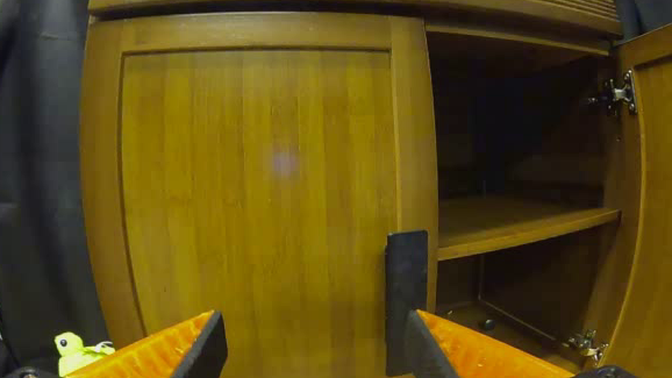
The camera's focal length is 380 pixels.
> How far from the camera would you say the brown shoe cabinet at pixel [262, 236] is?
Roughly 24.8 cm
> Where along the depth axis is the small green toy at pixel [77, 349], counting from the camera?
Roughly 31.0 cm
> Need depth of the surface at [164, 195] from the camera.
Roughly 23.2 cm
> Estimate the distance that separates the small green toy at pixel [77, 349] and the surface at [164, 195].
Roughly 28.2 cm
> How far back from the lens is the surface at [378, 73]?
Roughly 25.3 cm
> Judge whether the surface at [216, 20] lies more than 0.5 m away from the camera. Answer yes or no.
No
